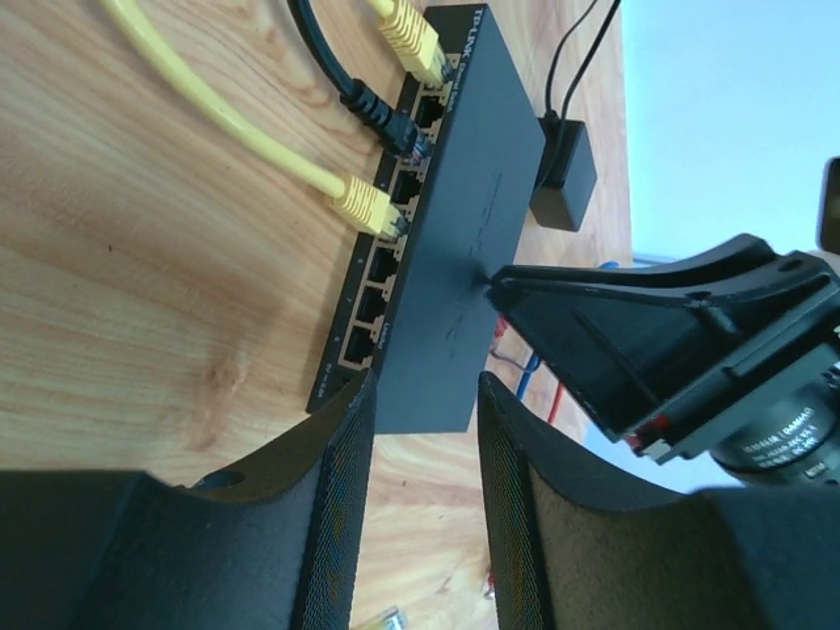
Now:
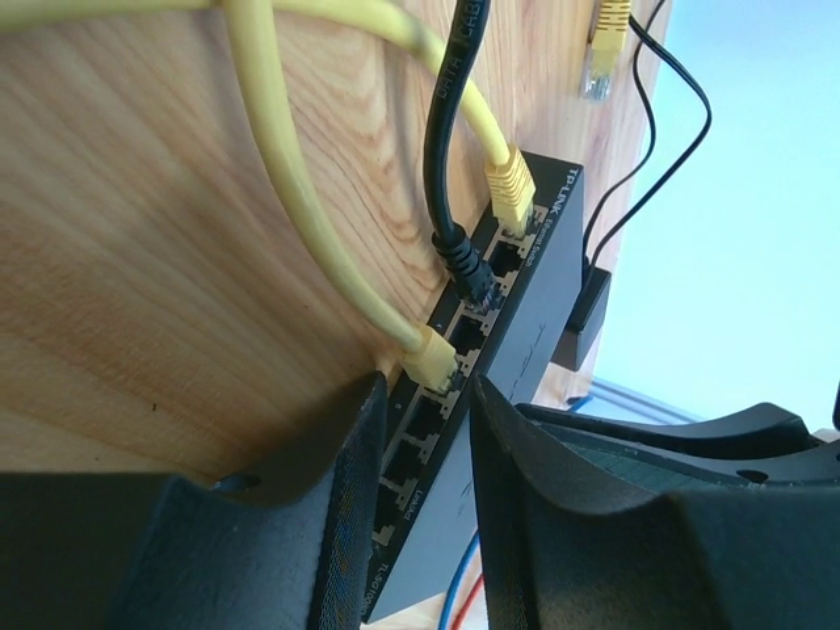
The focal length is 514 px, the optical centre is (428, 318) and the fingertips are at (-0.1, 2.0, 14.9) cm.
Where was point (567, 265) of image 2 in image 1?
[504, 110]
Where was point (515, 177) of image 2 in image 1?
[405, 25]
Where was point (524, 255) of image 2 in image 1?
[444, 102]
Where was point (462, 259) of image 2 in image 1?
[371, 110]
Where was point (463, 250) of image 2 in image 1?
[368, 100]
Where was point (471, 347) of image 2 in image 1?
[411, 195]
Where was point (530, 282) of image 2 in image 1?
[454, 125]
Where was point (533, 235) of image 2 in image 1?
[450, 82]
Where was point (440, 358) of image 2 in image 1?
[372, 203]
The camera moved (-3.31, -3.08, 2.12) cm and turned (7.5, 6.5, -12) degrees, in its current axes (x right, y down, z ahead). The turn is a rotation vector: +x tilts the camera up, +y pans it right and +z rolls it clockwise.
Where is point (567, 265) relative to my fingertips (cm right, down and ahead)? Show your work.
Match in image 1: (504, 110)
Lens distortion: small
Corrected for the turn = (504, 110) rotated by (-7.5, -6.5, 12) degrees = (476, 200)
Disparity in x = 476 - 567 = -91 px
Pixels from centre = 476 - 428 = 48 px
Depth = (focal length * move right - pixels from centre * move ahead) / disparity = (514 * (-3.31) - 48 * 2.12) / (-91) = (-1701.34 - 101.76) / (-91) = -1803.1 / (-91) = 19.8 cm
Right of the camera = (x - centre x) * depth / focal length = (567 - 428) * 19.8 / 514 = 5.4 cm
Down from the camera = (y - centre y) * depth / focal length = (265 - 318) * 19.8 / 514 = -2.0 cm
Offset = (right, down, depth) - fingertips = (5.4, -2.0, 19.8) - (-0.1, 2.0, 14.9) = (5.5, -4.0, 4.9) cm
Between the fingers? no
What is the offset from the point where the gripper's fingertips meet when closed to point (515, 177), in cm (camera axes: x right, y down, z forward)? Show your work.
Match in image 1: (405, 25)
Lens distortion: small
Corrected for the turn = (405, 25) rotated by (-7.5, -6.5, 12) degrees = (401, 103)
Disparity in x = 401 - 515 = -114 px
Pixels from centre = 401 - 428 = -27 px
Depth = (focal length * move right - pixels from centre * move ahead) / disparity = (514 * (-3.31) - (-27) * 2.12) / (-114) = (-1701.34 - (-57.24)) / (-114) = -1644.1 / (-114) = 14.4 cm
Right of the camera = (x - centre x) * depth / focal length = (515 - 428) * 14.4 / 514 = 2.4 cm
Down from the camera = (y - centre y) * depth / focal length = (177 - 318) * 14.4 / 514 = -4.0 cm
Offset = (right, down, depth) - fingertips = (2.4, -4.0, 14.4) - (-0.1, 2.0, 14.9) = (2.5, -6.0, -0.5) cm
Between the fingers? no
